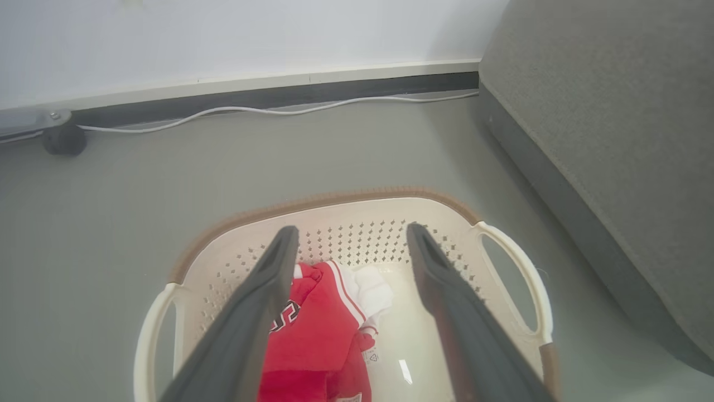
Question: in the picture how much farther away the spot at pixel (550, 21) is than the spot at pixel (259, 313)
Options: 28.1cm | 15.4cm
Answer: 28.1cm

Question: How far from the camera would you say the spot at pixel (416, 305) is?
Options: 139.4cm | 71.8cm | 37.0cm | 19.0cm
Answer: 37.0cm

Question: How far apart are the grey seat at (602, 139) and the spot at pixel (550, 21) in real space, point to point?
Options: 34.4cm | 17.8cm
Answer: 17.8cm

